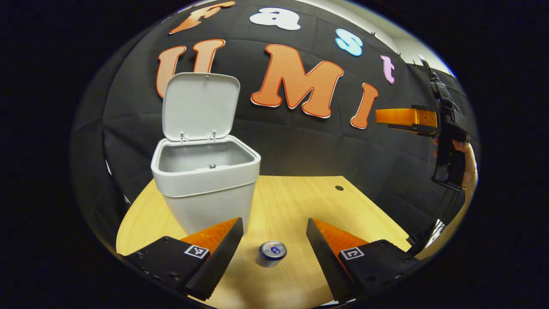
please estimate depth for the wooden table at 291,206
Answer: 0.555 metres
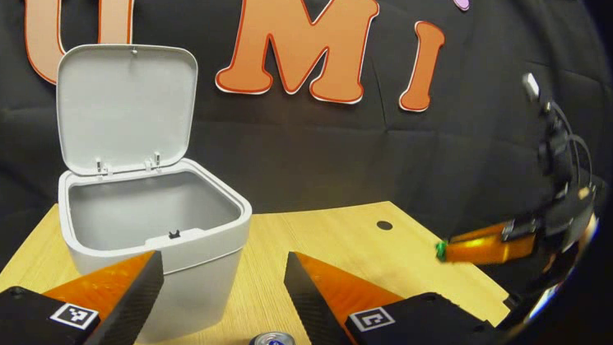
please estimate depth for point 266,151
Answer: 0.628 metres
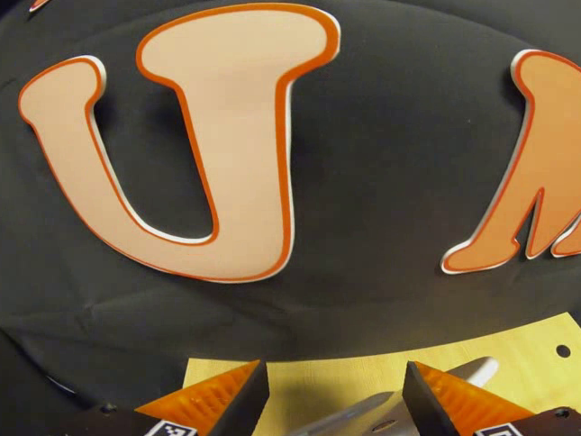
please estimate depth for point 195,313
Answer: 0.393 metres
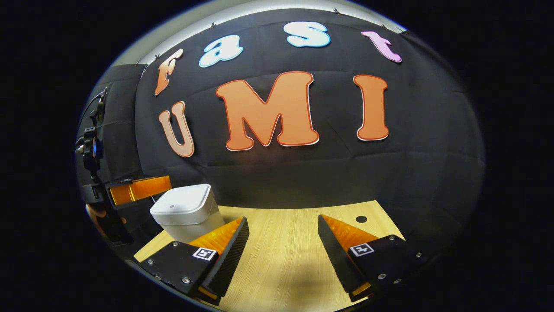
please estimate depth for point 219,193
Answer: 0.658 metres
